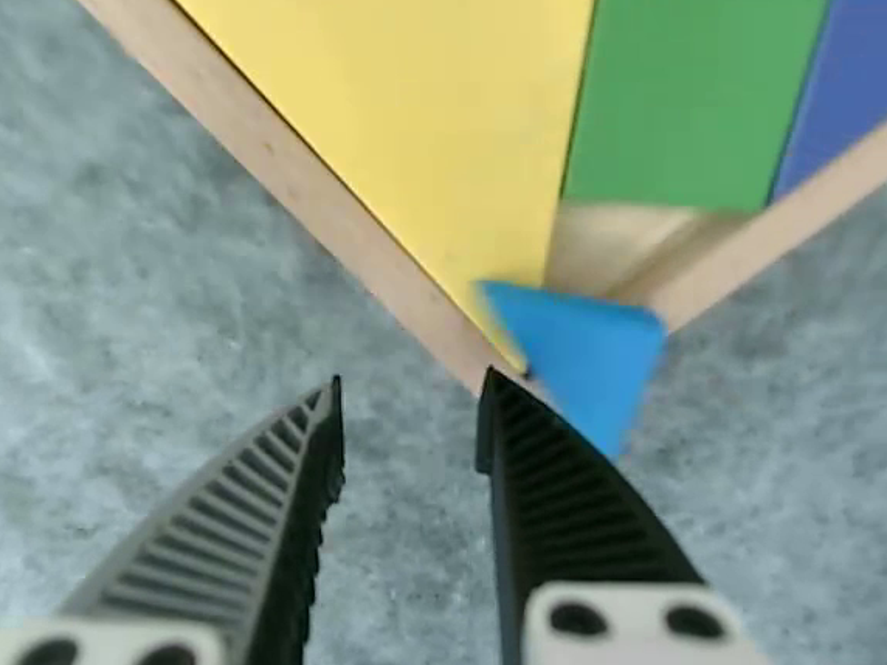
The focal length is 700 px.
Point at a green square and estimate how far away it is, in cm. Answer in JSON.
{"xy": [692, 89], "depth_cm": 10.0}
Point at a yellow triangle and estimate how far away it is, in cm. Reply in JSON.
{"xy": [421, 106], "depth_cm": 10.3}
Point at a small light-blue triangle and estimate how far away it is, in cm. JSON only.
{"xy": [583, 360], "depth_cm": 11.7}
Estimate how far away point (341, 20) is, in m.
0.097
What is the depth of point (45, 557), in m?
0.167
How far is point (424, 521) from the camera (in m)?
0.157
